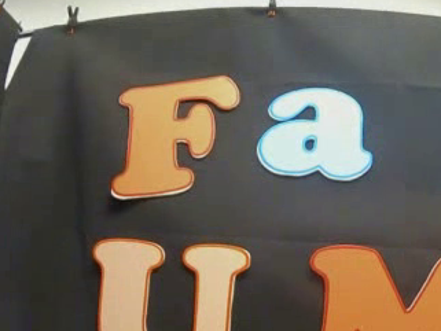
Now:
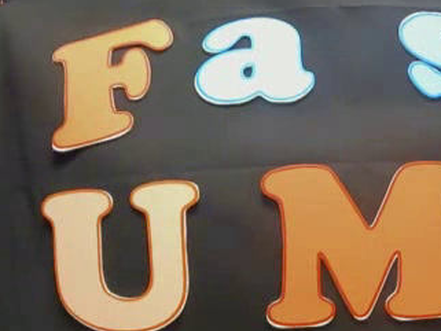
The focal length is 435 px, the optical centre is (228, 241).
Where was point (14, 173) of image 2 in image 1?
[68, 211]
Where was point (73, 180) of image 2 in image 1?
[128, 229]
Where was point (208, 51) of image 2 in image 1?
[273, 117]
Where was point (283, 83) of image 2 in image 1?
[342, 160]
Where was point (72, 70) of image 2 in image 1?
[137, 117]
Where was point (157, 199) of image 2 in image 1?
[209, 261]
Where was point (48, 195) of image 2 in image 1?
[101, 240]
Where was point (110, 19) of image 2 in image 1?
[179, 68]
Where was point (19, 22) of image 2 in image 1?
[88, 56]
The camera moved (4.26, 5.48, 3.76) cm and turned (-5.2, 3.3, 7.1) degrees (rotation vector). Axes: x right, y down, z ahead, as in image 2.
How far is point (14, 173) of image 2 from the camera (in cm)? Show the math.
Match in image 1: (68, 211)
Lens distortion: too large to triangulate
Estimated depth: about 79.3 cm
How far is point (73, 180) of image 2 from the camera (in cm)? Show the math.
Match in image 1: (128, 229)
Lens distortion: too large to triangulate
Estimated depth: about 76.2 cm
